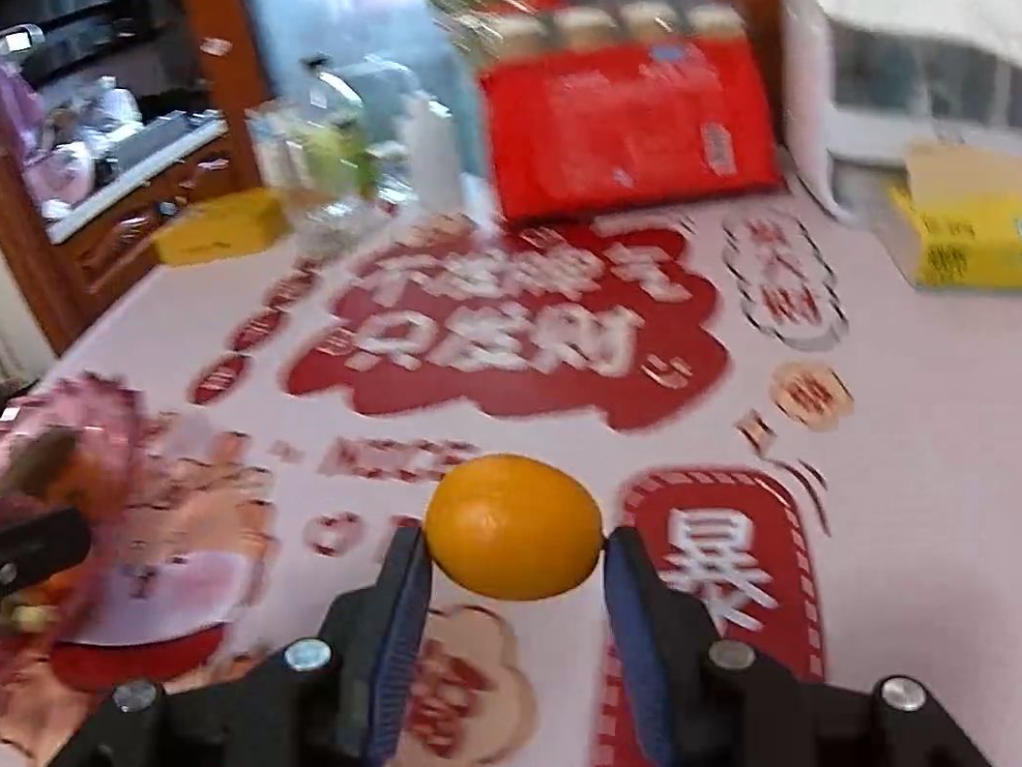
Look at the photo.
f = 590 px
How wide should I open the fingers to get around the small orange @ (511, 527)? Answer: 1.4 in
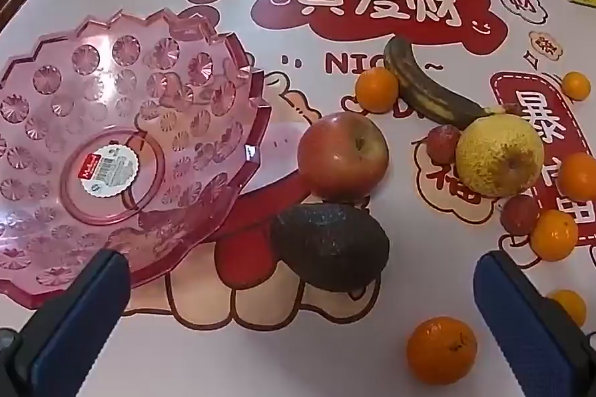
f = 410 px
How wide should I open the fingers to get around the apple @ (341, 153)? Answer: 2.5 in
